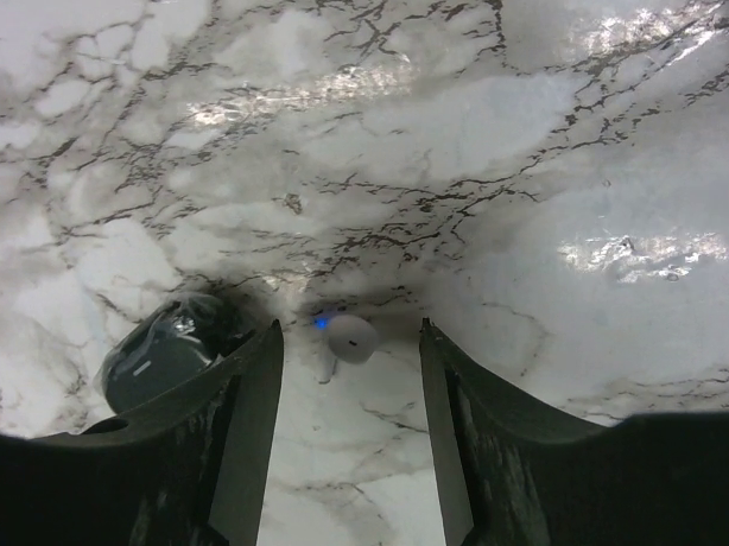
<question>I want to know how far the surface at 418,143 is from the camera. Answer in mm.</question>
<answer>In camera coordinates, the surface at 418,143 has a depth of 133 millimeters.</answer>
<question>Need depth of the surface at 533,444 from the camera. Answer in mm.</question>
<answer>Along the camera's viewing axis, the surface at 533,444 is 50 millimeters out.</answer>
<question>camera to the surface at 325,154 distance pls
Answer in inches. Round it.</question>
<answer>The distance from the camera to the surface at 325,154 is 6 inches.</answer>
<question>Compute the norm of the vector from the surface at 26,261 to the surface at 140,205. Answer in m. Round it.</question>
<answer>The 3D distance between the surface at 26,261 and the surface at 140,205 comes to 0.06 meters.</answer>
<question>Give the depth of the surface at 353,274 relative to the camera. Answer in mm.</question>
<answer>Seen from the camera, the surface at 353,274 lies at a depth of 152 millimeters.</answer>
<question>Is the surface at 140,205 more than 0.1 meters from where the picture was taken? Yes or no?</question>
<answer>Yes.</answer>
